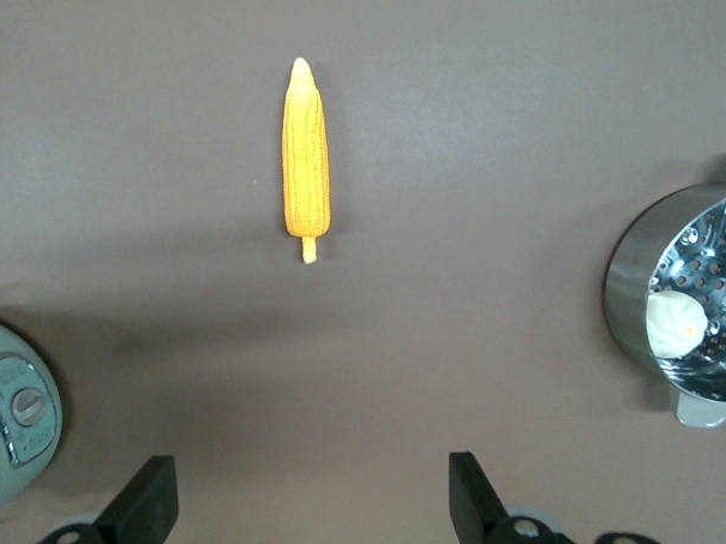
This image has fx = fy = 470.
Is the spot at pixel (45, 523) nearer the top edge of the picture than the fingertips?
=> no
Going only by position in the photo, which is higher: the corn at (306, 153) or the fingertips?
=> the corn at (306, 153)
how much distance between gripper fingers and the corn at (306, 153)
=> 363 millimeters
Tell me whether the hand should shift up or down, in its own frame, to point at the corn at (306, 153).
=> up
